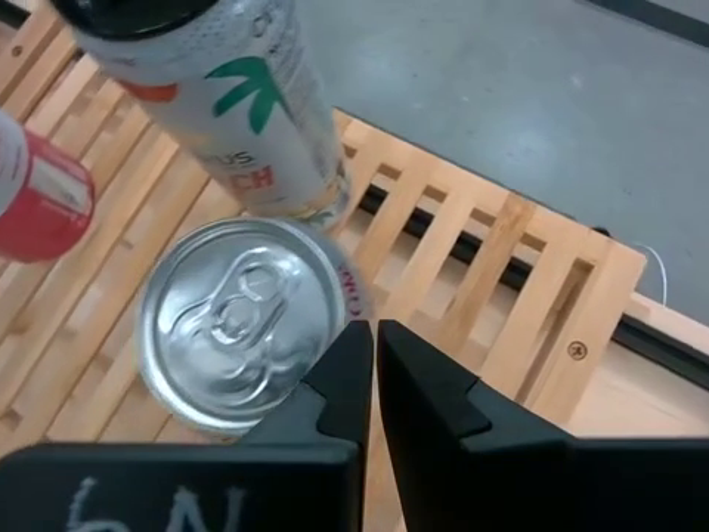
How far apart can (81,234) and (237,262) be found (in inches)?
6.90

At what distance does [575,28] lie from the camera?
4.486 ft

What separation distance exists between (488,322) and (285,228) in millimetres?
147

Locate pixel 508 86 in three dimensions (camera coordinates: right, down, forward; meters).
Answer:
(0.429, -0.501, 1.347)

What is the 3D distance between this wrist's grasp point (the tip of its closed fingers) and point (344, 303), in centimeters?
1.8

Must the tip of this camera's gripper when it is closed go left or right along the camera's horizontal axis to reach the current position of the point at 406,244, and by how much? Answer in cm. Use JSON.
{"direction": "right", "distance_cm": 2.1}

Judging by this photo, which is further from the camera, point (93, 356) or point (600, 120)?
point (600, 120)

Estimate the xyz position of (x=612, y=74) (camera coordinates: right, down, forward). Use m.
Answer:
(0.703, -0.523, 1.324)

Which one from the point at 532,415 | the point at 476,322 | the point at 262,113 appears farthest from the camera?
the point at 476,322

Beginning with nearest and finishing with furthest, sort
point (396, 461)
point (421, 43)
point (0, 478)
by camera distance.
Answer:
point (0, 478) < point (396, 461) < point (421, 43)

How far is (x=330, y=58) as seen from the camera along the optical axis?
1422 millimetres

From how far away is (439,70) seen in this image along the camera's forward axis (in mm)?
1378

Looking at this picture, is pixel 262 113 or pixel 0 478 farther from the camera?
pixel 262 113

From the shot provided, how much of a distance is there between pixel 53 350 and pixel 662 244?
52.30 inches

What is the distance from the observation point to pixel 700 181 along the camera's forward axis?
123.2 cm

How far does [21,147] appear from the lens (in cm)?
20.5

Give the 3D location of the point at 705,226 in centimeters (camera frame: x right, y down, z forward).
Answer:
(86.3, -9.6, 120.4)

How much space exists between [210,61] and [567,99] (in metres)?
1.41

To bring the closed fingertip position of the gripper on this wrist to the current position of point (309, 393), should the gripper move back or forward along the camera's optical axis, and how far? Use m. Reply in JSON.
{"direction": "back", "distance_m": 0.040}

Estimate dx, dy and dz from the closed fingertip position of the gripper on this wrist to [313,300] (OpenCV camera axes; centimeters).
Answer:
(-1.6, -0.9, 1.1)

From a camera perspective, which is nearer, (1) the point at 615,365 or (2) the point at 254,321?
(2) the point at 254,321

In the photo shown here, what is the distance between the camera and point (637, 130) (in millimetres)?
1280

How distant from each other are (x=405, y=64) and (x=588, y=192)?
0.62 meters

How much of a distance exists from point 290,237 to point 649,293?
1280 mm

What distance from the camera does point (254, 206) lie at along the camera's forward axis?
19.7cm

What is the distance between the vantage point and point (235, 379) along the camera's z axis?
4.51 inches

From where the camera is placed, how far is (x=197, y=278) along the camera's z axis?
0.401 ft
